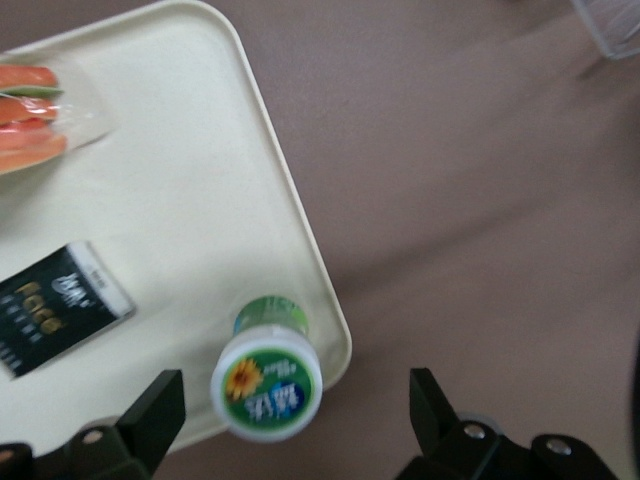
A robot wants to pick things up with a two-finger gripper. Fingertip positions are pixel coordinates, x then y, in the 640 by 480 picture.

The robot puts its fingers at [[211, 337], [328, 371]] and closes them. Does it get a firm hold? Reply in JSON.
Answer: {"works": true}

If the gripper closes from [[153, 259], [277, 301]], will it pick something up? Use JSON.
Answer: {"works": false, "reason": "finger_hits_object"}

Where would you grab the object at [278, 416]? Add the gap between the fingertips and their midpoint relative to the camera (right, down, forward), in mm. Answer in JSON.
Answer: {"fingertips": [[199, 361], [336, 363]], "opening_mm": 75, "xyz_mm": [-30, 67, 211]}

